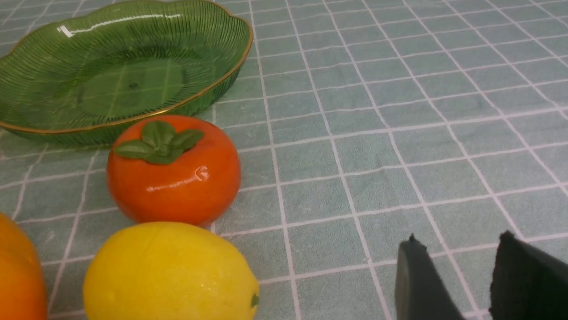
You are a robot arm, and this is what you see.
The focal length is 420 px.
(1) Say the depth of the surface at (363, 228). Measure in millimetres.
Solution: 279 millimetres
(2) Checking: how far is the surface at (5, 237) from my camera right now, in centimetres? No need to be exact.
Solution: 22 centimetres
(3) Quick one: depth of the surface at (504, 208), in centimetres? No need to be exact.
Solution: 28 centimetres
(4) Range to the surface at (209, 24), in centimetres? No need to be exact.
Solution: 48 centimetres
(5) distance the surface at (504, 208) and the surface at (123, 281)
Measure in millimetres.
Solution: 241 millimetres
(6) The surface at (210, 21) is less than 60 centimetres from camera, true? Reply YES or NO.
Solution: YES
